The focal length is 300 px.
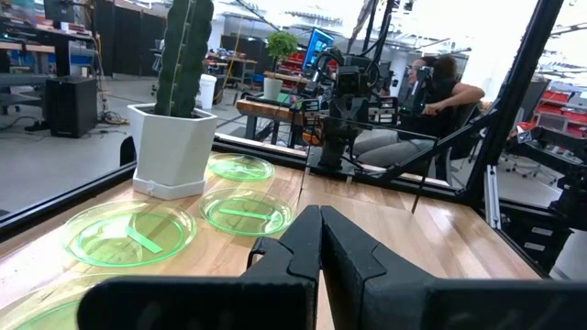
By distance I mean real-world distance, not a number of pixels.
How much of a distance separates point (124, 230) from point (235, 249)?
15.4 cm

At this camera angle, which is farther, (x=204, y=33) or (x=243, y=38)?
(x=243, y=38)

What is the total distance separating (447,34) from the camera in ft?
14.324

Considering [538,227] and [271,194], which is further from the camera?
[538,227]

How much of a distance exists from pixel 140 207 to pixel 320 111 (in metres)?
0.365

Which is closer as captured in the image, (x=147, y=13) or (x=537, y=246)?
(x=537, y=246)

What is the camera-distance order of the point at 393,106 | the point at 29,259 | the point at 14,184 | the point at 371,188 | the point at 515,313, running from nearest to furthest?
the point at 515,313 < the point at 29,259 < the point at 393,106 < the point at 371,188 < the point at 14,184

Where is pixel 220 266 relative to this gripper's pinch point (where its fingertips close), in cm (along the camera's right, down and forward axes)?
(-10.5, 10.5, 26.2)

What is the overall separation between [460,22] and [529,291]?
5.348 meters

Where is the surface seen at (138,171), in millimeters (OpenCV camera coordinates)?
(-265, 7, 499)

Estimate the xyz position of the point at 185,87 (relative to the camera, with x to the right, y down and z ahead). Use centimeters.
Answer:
(-18.2, -13.3, 48.9)

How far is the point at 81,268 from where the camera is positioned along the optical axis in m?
0.326

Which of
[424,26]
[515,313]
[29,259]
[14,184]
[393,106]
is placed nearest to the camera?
[515,313]

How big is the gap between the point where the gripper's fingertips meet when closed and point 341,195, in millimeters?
554

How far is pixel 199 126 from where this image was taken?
48.5cm

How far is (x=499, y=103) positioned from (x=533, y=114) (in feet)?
17.371

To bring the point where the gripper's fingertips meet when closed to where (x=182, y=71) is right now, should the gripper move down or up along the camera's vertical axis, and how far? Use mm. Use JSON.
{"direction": "up", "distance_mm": 175}

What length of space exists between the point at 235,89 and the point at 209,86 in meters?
0.588

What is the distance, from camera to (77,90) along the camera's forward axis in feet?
9.592

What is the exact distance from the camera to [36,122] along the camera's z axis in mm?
3101

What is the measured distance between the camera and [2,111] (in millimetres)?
3356

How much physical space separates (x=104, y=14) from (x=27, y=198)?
3630mm

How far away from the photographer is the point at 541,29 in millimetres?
612

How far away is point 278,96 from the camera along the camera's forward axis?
83.00 inches

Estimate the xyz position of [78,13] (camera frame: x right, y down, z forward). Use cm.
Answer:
(-259.4, -184.4, 350.2)

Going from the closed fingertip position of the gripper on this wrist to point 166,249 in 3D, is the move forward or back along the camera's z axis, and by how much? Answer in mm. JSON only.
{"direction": "forward", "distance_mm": 272}

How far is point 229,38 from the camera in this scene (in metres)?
4.481
